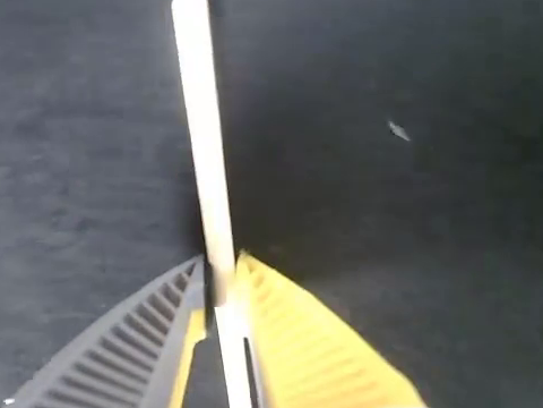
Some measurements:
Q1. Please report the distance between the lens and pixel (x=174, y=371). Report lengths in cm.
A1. About 9.4 centimeters.

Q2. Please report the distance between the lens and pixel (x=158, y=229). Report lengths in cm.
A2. About 12.3 centimeters.

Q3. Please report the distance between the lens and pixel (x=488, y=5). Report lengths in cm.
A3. About 10.1 centimeters.

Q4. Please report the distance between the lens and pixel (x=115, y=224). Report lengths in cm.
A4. About 12.2 centimeters.

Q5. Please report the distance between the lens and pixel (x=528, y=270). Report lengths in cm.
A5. About 13.3 centimeters.

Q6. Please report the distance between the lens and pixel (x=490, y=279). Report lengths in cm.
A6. About 13.4 centimeters.

